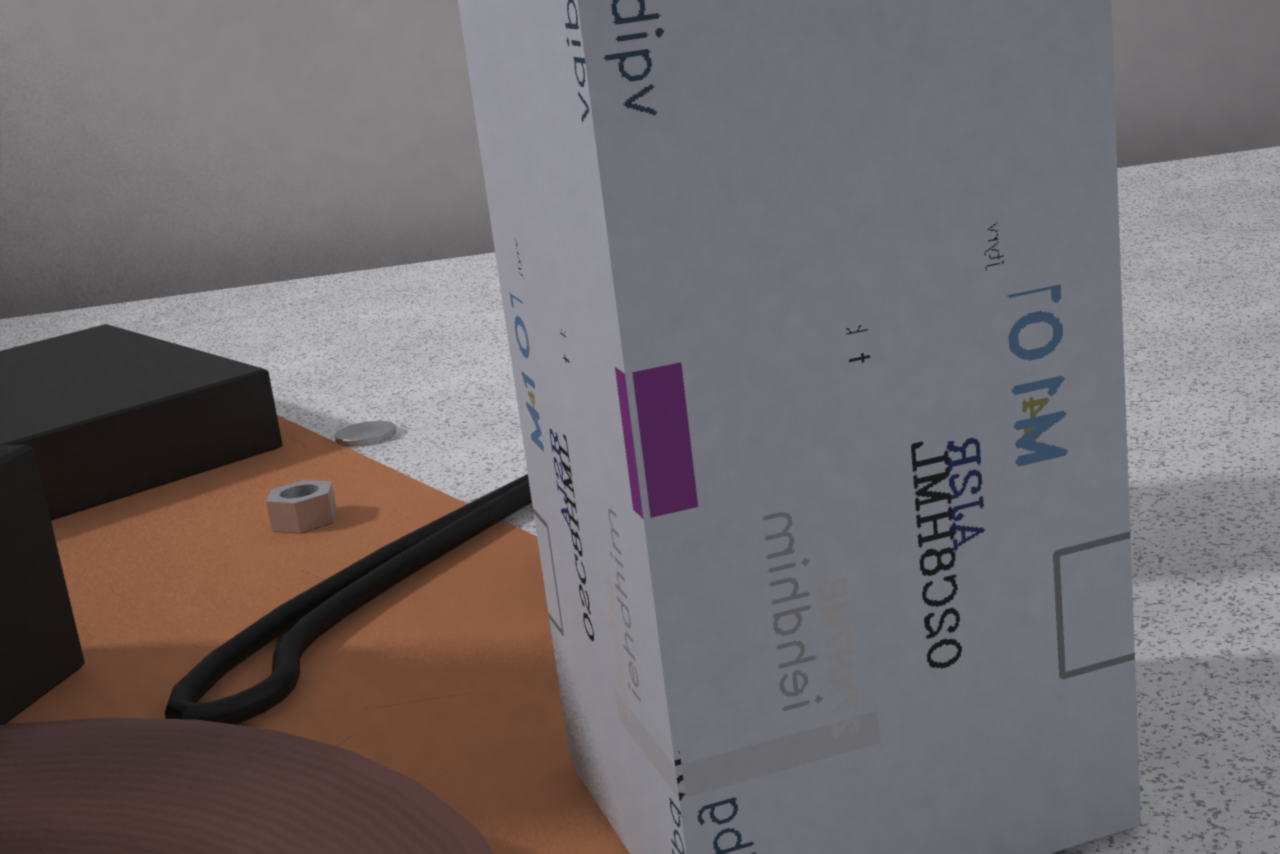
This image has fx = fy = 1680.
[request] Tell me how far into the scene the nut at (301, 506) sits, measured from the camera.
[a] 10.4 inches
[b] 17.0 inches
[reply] b
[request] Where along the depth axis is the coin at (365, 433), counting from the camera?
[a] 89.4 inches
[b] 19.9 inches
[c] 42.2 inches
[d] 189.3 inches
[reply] b
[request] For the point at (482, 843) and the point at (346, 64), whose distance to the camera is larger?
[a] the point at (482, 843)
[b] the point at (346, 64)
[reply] b
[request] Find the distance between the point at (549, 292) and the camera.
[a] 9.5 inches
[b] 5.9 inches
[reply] a
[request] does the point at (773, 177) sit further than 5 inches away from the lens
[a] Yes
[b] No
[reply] a
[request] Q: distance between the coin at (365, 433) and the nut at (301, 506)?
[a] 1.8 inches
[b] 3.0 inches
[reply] b
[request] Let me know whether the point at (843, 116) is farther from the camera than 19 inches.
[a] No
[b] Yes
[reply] a
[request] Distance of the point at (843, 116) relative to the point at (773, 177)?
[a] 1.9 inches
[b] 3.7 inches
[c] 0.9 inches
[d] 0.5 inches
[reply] d
